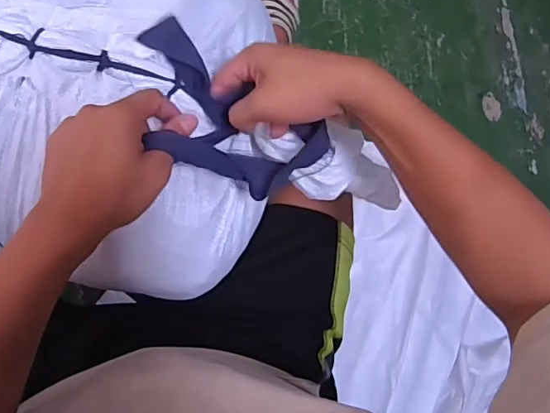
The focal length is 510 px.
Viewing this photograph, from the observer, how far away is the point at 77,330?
434mm

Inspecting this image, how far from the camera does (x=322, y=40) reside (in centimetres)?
115.4

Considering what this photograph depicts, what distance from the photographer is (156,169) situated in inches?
13.64

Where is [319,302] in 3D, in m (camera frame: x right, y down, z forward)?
(0.046, 0.096, 0.505)

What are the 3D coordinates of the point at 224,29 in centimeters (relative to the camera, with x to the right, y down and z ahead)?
(-4.3, -15.7, 43.2)

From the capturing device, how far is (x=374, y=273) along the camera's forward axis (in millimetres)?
1119

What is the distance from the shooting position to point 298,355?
0.48 metres

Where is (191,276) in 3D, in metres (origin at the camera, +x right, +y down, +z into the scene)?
(-0.071, 0.061, 0.431)

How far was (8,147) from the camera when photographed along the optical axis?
0.36 meters

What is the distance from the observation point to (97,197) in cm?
30.9

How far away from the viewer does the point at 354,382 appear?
41.91 inches

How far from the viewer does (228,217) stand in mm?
436

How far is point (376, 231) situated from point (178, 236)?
30.93 inches

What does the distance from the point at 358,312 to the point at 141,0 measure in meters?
0.87
